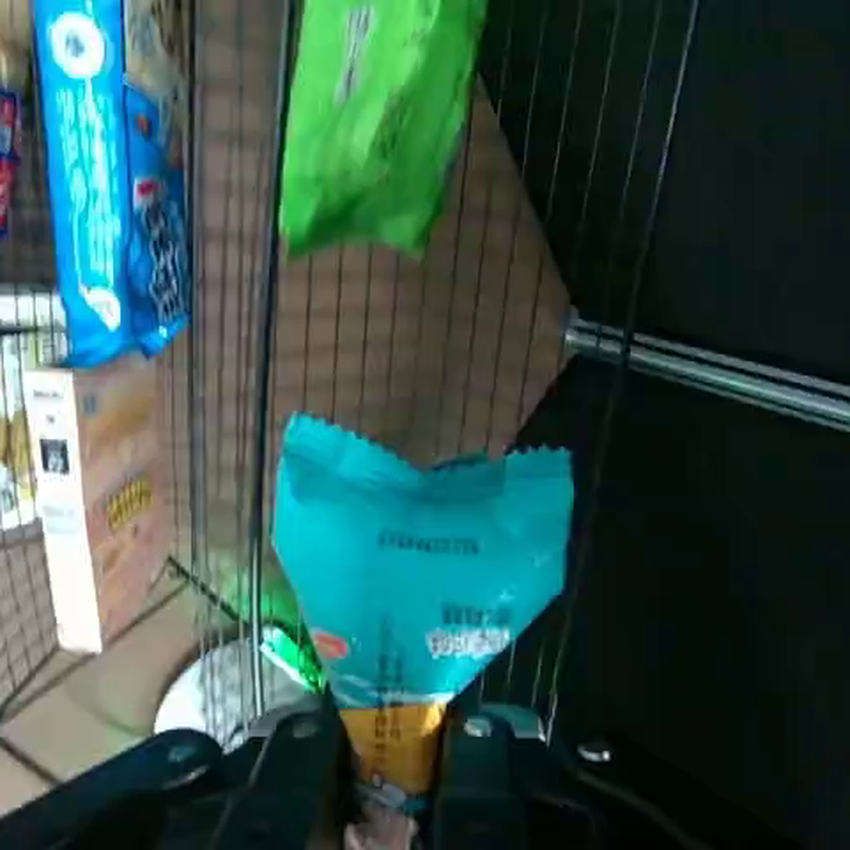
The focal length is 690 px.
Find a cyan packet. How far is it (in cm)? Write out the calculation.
Pixel: (420, 578)
Opposite edges: (385, 792), (428, 467)
Span in the image = sqrt((428 - 385)**2 + (792 - 467)**2) = 328 px
True span ~ 6.1 cm
Depth = focal length * true span / span in the image = 690 * 6.1 / 328 = 12.8 cm
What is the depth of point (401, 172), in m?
0.19
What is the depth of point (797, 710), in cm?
65.7
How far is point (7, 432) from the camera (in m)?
0.44
